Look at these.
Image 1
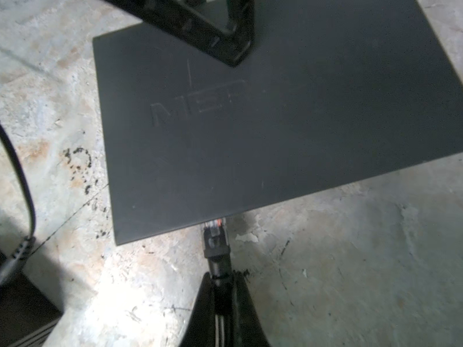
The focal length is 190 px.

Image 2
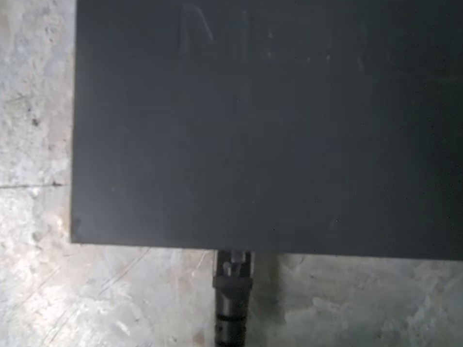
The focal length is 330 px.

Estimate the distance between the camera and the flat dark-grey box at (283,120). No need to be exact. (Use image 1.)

9 centimetres

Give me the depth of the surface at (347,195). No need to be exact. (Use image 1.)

11 centimetres

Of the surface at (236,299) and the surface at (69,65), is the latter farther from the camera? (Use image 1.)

Yes

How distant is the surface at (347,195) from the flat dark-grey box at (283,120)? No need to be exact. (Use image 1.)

5 centimetres

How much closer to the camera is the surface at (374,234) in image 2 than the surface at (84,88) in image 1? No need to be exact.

4 centimetres

